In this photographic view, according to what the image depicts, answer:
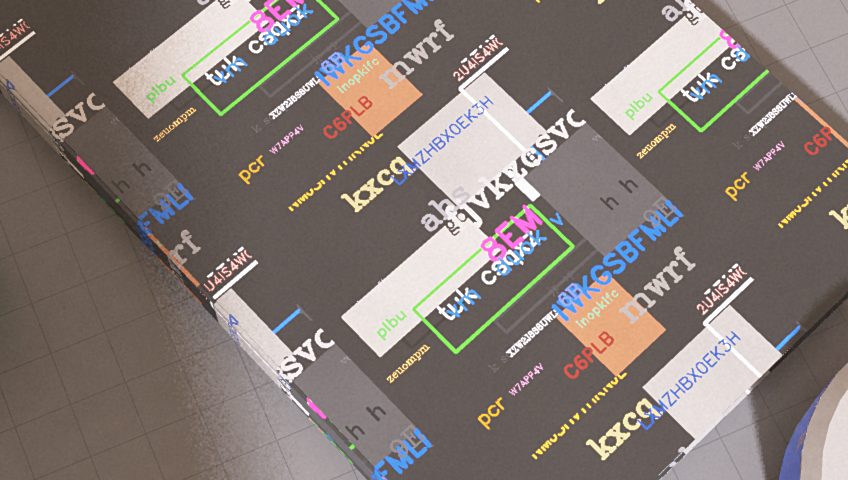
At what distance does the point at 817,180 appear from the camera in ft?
1.506

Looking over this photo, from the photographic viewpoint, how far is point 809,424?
0.420 metres

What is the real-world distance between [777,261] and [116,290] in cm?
17.0

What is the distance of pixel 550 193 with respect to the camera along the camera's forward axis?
0.456 metres

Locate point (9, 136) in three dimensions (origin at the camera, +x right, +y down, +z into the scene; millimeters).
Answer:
(-111, -28, 476)

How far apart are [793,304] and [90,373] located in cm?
17.9

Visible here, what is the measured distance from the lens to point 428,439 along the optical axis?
1.418ft

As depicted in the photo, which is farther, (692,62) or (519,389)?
(692,62)

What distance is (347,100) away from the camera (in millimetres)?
465

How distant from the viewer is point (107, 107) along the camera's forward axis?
0.462 metres

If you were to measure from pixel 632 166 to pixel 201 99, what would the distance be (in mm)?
113

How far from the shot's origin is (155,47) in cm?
46.9

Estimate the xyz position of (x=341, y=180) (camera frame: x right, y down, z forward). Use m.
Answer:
(-0.021, -0.015, 0.456)

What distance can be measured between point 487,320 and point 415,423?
0.032 m

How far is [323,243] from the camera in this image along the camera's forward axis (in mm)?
450

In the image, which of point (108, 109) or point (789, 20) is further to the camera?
point (789, 20)

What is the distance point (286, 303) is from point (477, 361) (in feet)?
0.164

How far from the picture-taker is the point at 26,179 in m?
0.472

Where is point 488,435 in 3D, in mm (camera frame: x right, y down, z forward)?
(16, 48, 433)

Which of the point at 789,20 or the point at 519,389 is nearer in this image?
the point at 519,389

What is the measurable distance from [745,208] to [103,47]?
0.567 feet
